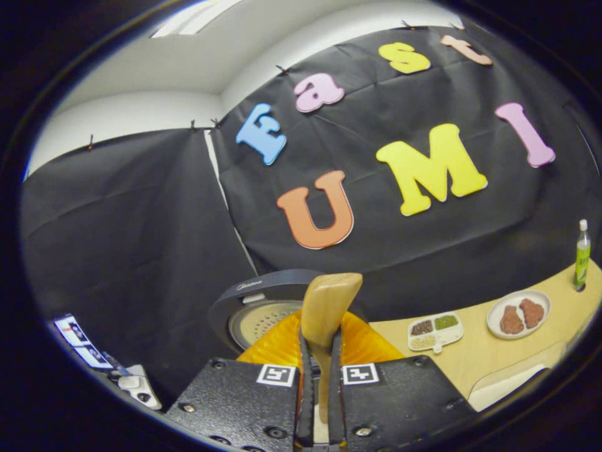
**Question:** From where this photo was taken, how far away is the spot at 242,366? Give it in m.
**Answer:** Roughly 0.061 m.

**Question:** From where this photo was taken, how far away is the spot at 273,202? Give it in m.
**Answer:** Roughly 0.931 m.

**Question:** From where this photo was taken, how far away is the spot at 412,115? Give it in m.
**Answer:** Roughly 0.581 m.

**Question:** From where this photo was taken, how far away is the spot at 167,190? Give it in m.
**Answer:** Roughly 0.875 m.

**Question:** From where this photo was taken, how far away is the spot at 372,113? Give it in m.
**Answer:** Roughly 0.654 m.

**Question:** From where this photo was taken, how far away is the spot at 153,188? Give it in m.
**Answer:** Roughly 0.833 m.

